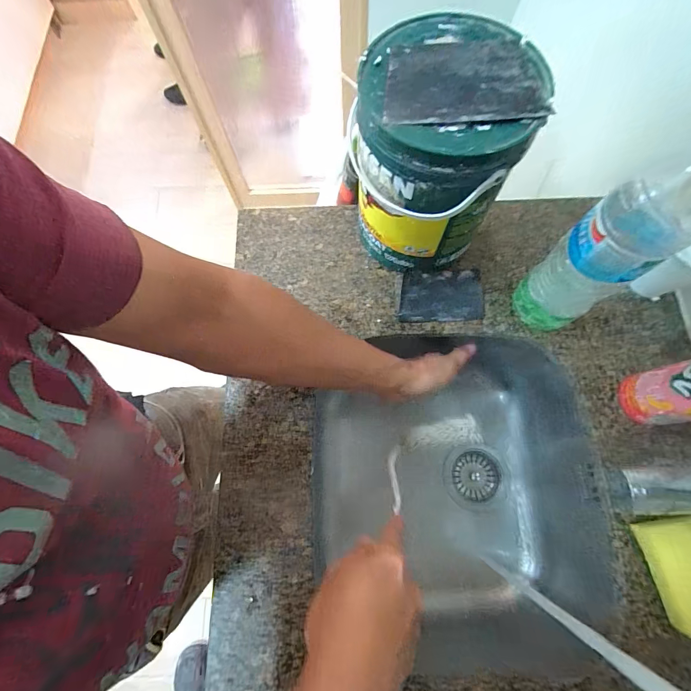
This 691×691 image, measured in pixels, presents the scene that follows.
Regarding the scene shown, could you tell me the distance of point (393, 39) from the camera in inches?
13.59

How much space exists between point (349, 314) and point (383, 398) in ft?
0.708

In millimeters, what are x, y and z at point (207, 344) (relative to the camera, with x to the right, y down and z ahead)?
(-125, -1, 333)

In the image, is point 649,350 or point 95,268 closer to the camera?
point 95,268

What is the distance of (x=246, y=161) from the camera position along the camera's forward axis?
5.624 feet

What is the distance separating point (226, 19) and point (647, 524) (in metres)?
1.455

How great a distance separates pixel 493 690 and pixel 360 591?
0.236 metres

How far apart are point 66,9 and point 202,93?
1.205m

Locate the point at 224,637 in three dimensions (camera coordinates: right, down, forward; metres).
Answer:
(-0.127, 0.307, 0.383)

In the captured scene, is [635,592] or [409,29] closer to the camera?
[409,29]

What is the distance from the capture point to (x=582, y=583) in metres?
0.424

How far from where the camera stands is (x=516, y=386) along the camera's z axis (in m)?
0.607

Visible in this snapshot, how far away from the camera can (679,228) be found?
11.00 inches

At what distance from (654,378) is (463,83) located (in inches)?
14.12

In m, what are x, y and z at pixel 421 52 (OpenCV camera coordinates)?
(0.071, -0.271, 0.337)

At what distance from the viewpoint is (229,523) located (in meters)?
0.417

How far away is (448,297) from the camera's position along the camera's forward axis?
486mm

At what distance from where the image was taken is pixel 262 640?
15.09 inches

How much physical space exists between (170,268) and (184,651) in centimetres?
129.9

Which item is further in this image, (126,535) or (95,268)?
(126,535)

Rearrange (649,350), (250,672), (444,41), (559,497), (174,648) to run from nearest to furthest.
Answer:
(444,41) < (250,672) < (649,350) < (559,497) < (174,648)

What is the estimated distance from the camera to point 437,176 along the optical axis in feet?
1.068

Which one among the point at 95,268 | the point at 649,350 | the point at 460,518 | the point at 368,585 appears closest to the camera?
the point at 95,268
